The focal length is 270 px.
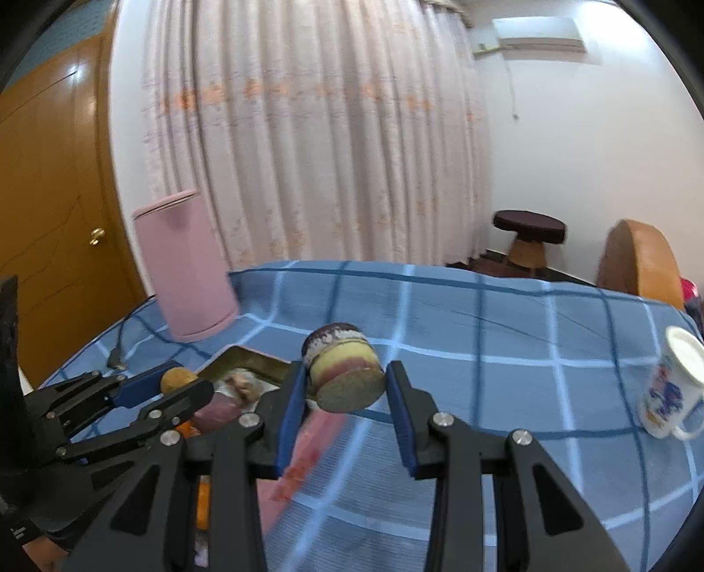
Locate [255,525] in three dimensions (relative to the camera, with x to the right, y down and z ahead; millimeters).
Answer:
(-20, 51, 43)

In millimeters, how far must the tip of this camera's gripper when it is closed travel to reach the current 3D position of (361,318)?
246

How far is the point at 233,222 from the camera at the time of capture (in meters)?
0.98

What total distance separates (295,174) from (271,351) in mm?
977

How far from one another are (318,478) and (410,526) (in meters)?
0.09

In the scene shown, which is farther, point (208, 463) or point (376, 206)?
point (376, 206)

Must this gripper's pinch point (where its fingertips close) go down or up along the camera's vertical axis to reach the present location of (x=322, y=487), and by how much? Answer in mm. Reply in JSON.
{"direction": "down", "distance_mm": 114}

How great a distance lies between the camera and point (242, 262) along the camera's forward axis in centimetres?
105.1

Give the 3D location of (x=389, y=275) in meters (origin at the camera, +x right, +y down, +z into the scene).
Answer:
(0.067, -0.038, 0.386)

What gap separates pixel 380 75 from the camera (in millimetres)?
1070

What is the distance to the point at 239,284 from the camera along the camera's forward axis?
0.49 meters

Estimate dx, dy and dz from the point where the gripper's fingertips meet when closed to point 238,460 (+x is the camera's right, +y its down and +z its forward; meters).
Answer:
(-0.028, 0.004, -0.072)

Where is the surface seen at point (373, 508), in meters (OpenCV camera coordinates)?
(0.023, 0.158, 0.160)

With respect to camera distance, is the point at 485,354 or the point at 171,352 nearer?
the point at 485,354

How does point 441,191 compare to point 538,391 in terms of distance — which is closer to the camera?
point 538,391

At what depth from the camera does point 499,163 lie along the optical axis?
190.1cm

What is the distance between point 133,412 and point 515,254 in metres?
2.21

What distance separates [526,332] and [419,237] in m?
1.51

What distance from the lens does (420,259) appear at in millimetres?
1773

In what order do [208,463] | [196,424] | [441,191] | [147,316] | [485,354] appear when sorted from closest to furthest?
1. [208,463]
2. [196,424]
3. [485,354]
4. [147,316]
5. [441,191]

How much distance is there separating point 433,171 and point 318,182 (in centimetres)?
92.3

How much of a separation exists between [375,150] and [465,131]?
1082 millimetres

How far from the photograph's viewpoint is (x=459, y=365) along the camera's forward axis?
284 millimetres

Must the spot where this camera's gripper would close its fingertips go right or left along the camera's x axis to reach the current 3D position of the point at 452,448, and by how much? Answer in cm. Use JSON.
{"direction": "right", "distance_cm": 2.8}

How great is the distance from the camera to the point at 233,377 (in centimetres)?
26.2

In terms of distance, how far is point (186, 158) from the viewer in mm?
750

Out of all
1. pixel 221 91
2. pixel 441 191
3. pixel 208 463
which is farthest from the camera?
pixel 441 191
